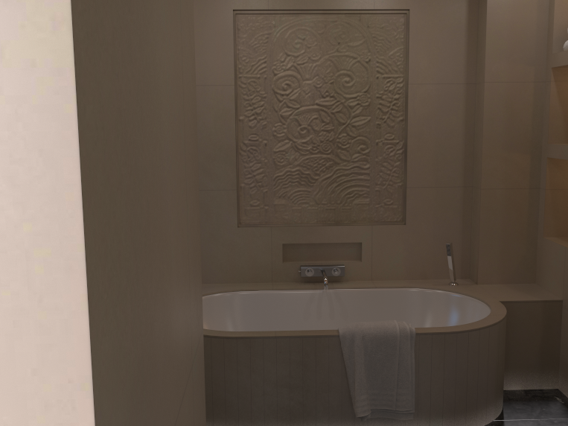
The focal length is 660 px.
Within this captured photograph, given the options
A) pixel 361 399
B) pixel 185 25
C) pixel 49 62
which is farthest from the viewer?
pixel 361 399

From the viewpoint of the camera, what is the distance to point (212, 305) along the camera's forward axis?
398cm

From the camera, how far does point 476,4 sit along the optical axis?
402 centimetres

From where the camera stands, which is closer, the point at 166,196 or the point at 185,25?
the point at 166,196

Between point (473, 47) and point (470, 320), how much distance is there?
5.45ft

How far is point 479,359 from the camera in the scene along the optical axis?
10.8 feet

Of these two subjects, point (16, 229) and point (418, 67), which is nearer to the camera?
point (16, 229)

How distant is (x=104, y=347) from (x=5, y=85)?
202 mm

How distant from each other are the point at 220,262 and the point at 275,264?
0.35 metres

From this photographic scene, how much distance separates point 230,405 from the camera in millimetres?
3224

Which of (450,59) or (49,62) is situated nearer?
(49,62)

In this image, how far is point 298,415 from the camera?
3.23 meters

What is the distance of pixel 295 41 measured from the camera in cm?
404

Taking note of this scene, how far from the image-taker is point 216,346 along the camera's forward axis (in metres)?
3.20

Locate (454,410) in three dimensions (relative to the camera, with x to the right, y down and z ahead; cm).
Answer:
(85, 99, 327)

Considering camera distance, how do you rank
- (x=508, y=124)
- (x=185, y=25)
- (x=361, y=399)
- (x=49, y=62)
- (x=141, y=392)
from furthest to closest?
1. (x=508, y=124)
2. (x=361, y=399)
3. (x=185, y=25)
4. (x=141, y=392)
5. (x=49, y=62)

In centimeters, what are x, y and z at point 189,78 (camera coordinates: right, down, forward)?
(-16, -23, 112)

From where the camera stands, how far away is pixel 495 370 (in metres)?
3.39

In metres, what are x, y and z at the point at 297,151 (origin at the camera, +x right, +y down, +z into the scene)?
(0.08, -0.38, 4.14)

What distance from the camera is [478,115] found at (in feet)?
13.3

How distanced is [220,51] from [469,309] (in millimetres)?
2137

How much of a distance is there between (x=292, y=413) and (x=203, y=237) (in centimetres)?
136

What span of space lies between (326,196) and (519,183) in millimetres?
1189
